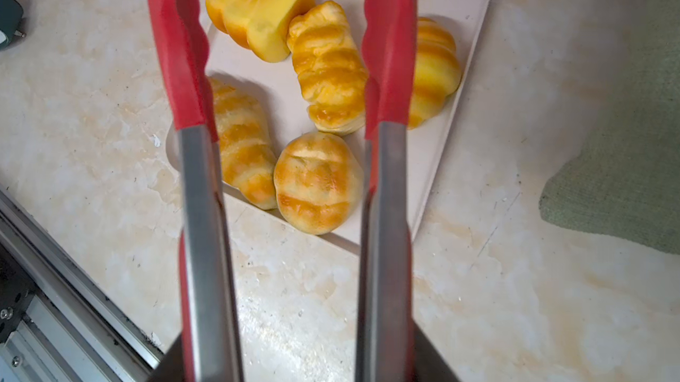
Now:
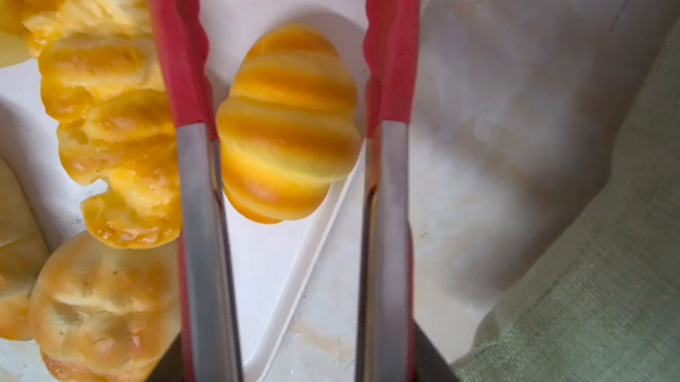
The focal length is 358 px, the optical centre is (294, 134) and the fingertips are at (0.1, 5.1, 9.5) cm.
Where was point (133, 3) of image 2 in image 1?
[337, 11]
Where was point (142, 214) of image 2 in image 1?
[338, 104]
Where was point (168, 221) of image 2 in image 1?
[352, 105]
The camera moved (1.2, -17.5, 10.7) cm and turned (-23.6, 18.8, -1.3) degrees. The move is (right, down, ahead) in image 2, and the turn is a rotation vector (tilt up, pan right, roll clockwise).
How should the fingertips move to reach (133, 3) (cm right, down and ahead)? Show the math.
Match in image 1: (337, 11)
Lens distortion: small, but non-square pixels can throw off triangulation
Depth by eye ≈ 14.7 cm
Right of the camera ≈ -6.7 cm
Down from the camera ≈ -5.0 cm
From the fingertips = (right, down, depth) − fingertips = (-6.7, -5.0, 14.7) − (0.1, 5.1, 9.5) = (-6.8, -10.1, 5.2) cm
Would the fingertips close on that exact spot? no
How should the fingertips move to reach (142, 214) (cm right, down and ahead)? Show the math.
Match in image 1: (338, 104)
Lens distortion: small
Without the rotation = (338, 104) rotated by (23.6, -18.8, 1.3) degrees = (218, -63)
Disparity in y = -63 − 214 = -277 px
Pixels from centre = -63 − 134 = -197 px
Depth = (focal length × move down − pixels from centre × move ahead) / disparity = (358 × (-17.5) − (-197) × 10.7) / (-277) = (-6265 − (-2107.9)) / (-277) = -4157.1 / (-277) = 15.0 cm
Right of the camera ≈ -6.4 cm
Down from the camera ≈ 3.1 cm
From the fingertips = (right, down, depth) − fingertips = (-6.4, 3.1, 15.0) − (0.1, 5.1, 9.5) = (-6.5, -2.0, 5.5) cm
Would the fingertips close on that exact spot? no
